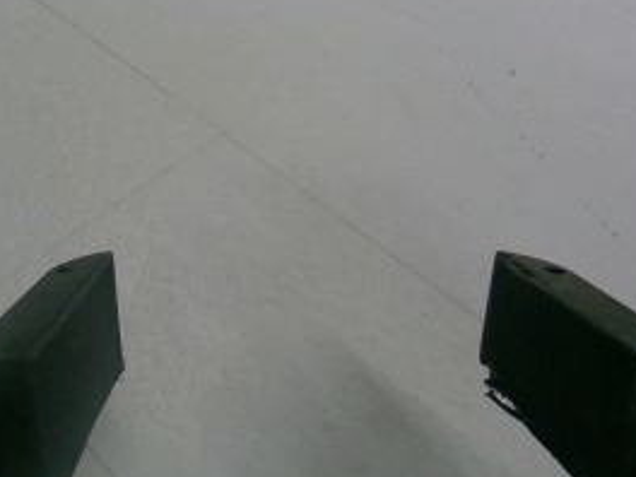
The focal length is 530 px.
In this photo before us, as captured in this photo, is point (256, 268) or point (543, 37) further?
point (543, 37)

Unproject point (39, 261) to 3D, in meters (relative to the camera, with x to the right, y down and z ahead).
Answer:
(-0.079, 0.006, 0.139)

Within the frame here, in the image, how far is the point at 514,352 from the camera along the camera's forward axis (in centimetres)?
9.2

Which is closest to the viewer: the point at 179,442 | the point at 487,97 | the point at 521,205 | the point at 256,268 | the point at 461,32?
the point at 179,442

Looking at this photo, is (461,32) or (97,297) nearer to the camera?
(97,297)

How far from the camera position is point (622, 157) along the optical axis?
0.638ft

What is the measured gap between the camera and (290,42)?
0.213 metres

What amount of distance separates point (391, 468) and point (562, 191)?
110mm

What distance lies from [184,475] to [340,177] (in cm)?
10.1

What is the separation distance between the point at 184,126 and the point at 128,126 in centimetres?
1.9

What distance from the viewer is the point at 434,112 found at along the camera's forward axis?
19.7 cm

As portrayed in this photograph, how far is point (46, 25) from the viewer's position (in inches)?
7.97

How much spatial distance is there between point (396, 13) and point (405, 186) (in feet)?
0.329

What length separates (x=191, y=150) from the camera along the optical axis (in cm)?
17.1

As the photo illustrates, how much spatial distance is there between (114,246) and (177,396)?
4.9 centimetres

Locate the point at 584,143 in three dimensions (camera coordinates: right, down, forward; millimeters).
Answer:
(92, -33, 197)

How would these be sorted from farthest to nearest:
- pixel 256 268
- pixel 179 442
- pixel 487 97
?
pixel 487 97, pixel 256 268, pixel 179 442

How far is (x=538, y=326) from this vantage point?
0.283 ft

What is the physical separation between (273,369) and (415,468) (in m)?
0.040

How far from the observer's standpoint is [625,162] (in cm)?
19.3

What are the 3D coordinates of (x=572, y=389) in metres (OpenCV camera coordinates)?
(0.037, 0.022, 0.080)

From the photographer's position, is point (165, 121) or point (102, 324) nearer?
point (102, 324)

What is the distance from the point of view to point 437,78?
209 mm
